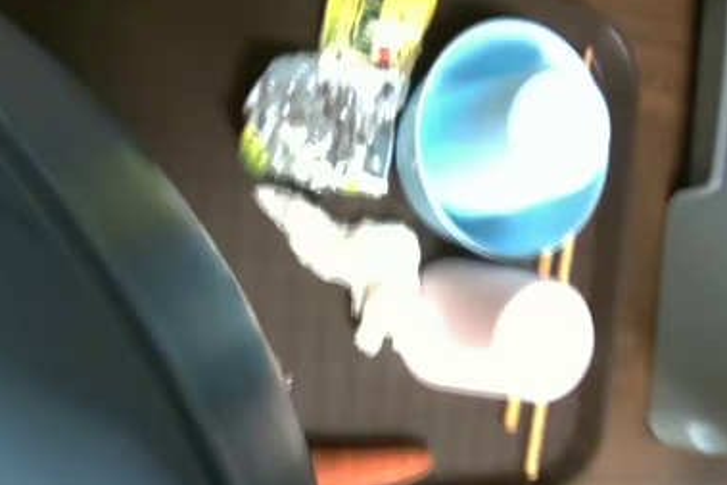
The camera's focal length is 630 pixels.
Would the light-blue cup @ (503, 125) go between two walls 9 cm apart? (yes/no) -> no
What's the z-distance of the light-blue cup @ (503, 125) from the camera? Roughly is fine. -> 27 cm
